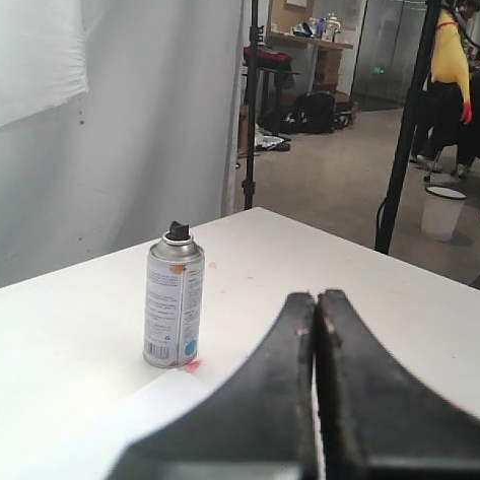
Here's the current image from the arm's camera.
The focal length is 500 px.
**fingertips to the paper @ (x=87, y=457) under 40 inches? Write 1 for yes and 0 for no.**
1

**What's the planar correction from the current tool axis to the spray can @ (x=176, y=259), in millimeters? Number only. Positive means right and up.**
[-143, -157]

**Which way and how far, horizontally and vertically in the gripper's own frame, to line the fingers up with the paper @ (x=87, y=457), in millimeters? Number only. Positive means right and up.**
[-193, -276]

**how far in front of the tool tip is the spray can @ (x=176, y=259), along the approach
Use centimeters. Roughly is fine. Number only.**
38

